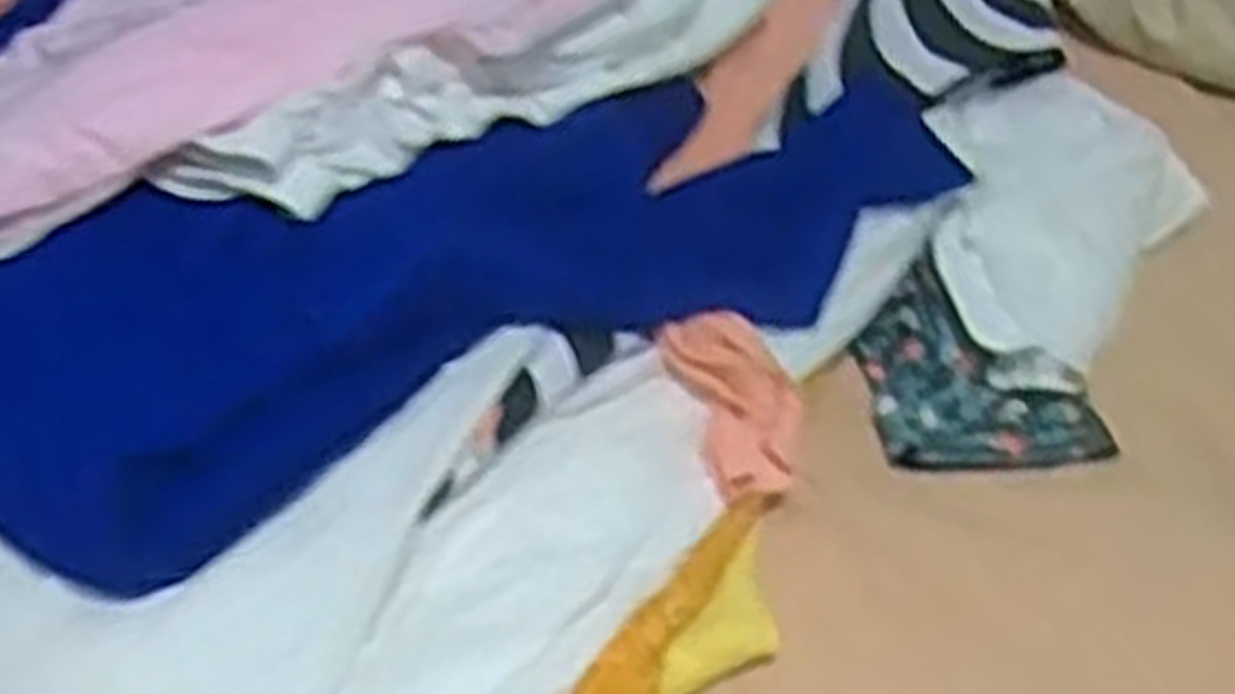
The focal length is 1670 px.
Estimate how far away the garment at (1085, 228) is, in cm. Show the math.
Edges: (1061, 71), (1059, 385)
Real size: about 19.3 cm
Apparent size = sqrt((1061 - 1059)^2 + (385 - 71)^2) = 314 px
Distance = focal length * real size / apparent size = 1670 * 19.3 / 314 = 102.6 cm
